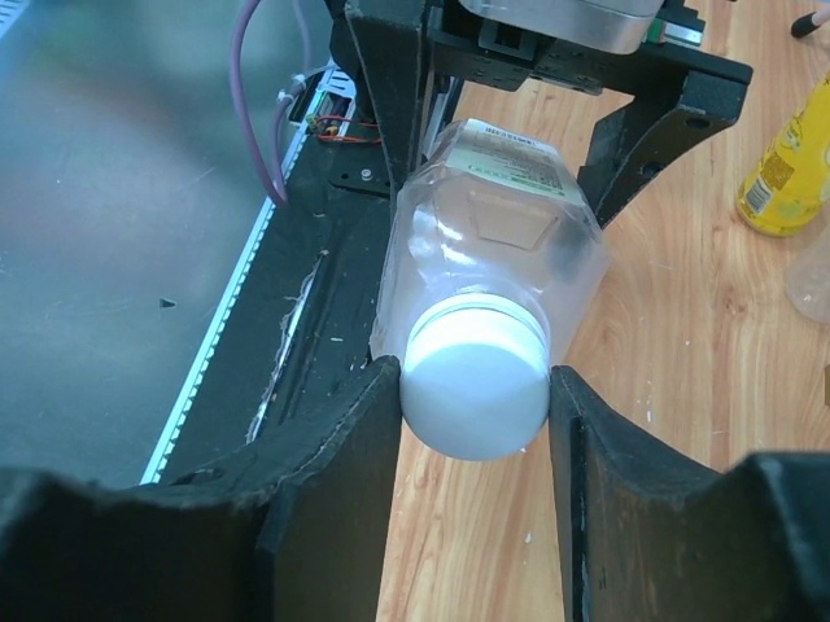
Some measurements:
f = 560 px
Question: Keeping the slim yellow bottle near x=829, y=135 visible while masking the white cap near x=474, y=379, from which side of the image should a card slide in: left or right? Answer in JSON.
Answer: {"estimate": "left"}

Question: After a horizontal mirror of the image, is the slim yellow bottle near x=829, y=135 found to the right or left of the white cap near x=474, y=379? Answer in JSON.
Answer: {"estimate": "left"}

